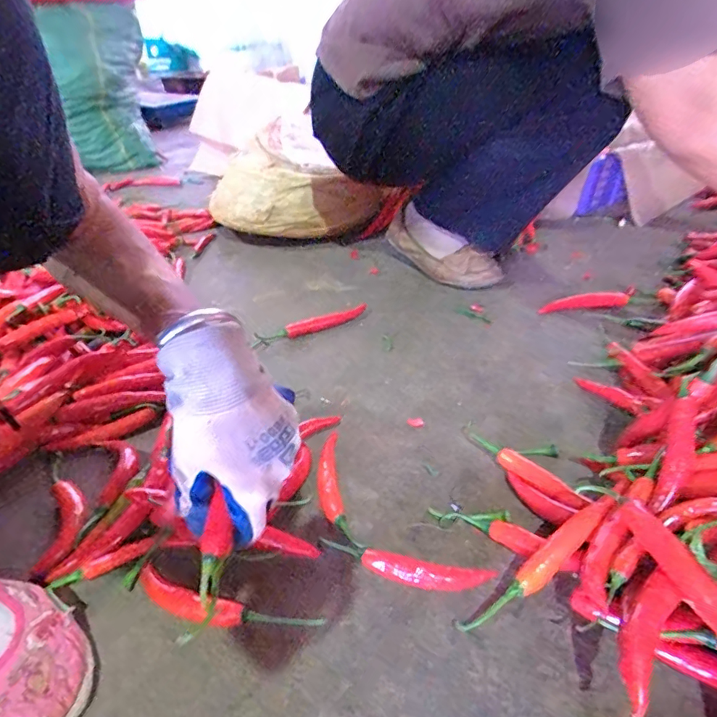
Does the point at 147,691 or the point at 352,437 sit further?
the point at 352,437

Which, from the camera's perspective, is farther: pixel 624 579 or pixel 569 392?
pixel 569 392

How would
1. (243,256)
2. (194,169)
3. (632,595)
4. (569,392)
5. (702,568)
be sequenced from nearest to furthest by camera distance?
(702,568) < (632,595) < (569,392) < (243,256) < (194,169)

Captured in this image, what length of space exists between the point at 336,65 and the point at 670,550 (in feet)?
2.192

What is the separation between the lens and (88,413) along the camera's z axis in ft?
1.728

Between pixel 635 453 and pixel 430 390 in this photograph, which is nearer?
pixel 635 453

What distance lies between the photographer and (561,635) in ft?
1.140

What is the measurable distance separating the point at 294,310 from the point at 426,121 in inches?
13.97

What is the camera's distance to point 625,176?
3.303 ft

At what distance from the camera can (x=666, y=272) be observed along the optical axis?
758mm

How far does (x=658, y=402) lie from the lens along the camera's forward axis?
1.596 feet

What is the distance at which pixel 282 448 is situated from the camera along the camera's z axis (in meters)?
0.316

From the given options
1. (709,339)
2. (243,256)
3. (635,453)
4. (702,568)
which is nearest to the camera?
(702,568)

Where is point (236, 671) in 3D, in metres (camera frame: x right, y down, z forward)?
(-0.084, 0.215, 0.335)

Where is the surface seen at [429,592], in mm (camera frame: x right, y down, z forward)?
(54, 179, 373)

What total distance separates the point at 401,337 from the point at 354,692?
0.433 meters

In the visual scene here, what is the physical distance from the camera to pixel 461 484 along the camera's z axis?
0.459 metres

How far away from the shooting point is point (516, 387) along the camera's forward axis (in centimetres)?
57.3

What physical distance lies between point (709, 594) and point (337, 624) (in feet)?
0.787

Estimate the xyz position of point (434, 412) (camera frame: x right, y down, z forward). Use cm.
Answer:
(8.5, 6.0, 54.3)

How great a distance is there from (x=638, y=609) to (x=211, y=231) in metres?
0.960

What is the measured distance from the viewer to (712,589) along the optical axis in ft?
0.930

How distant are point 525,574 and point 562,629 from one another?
0.043 meters
